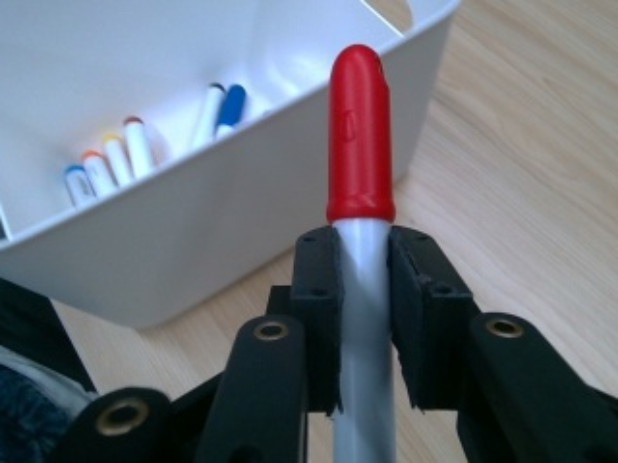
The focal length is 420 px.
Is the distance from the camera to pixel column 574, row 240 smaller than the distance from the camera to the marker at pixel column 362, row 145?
no
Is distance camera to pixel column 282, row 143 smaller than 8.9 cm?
no
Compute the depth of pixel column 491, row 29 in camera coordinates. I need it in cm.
Measured from the camera, pixel column 491, row 29 is 37.3 cm away.
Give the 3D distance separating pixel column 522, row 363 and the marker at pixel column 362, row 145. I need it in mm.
Measured in 3D, the distance from pixel column 522, row 363 to the marker at pixel column 362, row 145 is 61 mm.
